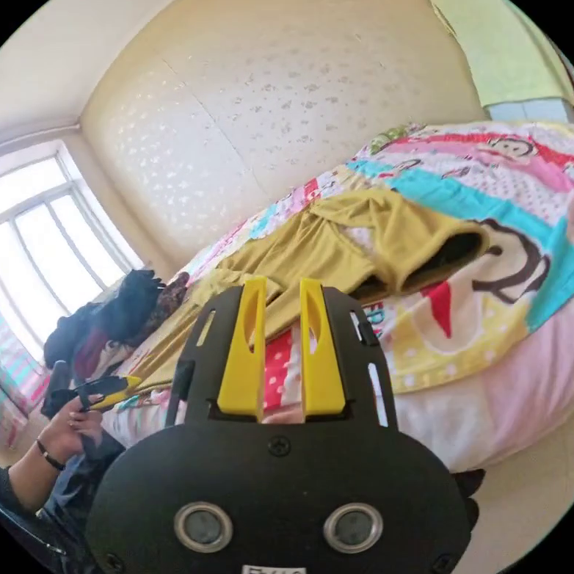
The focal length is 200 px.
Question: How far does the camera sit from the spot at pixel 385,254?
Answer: 0.26m.

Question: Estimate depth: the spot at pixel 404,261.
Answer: 0.22m.

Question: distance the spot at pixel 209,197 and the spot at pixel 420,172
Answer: 1.85m.

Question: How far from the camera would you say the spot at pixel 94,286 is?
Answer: 1.55m.

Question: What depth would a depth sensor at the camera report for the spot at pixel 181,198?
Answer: 1.85m.

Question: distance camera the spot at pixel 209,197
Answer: 1.82m.

